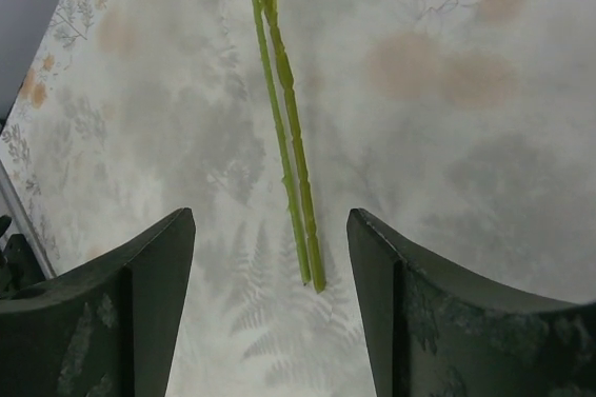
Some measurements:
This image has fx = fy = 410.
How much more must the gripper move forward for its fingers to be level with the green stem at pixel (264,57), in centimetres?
15.3 centimetres

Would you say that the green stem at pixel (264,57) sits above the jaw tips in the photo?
yes

